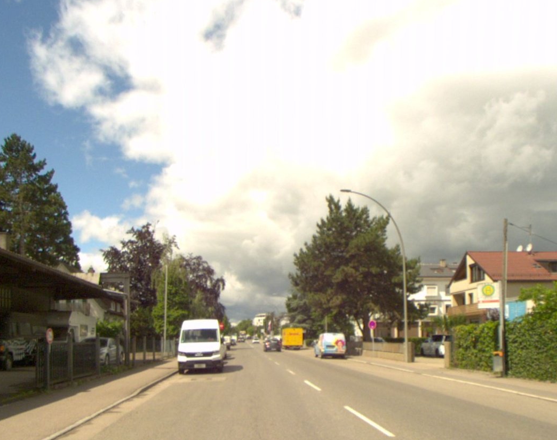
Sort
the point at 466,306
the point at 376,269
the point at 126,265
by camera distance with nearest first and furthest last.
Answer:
the point at 376,269 < the point at 466,306 < the point at 126,265

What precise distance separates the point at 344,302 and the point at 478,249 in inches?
737

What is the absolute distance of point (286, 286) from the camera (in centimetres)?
7424

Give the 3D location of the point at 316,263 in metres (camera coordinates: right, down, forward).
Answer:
(2.78, 3.37, 37.46)

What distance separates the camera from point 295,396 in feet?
39.5

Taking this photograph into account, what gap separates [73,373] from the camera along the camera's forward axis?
581 inches

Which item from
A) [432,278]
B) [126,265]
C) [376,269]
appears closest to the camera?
[376,269]

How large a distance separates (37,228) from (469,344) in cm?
4558

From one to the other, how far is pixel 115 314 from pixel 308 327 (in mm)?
29658

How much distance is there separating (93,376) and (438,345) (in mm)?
28017

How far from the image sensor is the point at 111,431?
842 centimetres

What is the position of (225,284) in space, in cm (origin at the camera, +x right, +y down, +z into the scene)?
(-773, 928, 6943)

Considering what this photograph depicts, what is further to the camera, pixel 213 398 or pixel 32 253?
pixel 32 253

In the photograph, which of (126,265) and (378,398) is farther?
(126,265)

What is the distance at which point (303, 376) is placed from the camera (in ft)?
58.3

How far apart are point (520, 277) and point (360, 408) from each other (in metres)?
41.8

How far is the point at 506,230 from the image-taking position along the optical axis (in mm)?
22538

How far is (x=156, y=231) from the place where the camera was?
6552 centimetres

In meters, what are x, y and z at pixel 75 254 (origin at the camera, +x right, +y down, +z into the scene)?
(-26.18, 4.49, 62.58)

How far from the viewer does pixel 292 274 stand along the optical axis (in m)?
40.4

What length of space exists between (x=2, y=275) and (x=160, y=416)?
46.8 ft

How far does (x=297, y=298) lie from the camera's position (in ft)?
248

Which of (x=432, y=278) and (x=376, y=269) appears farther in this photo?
(x=432, y=278)
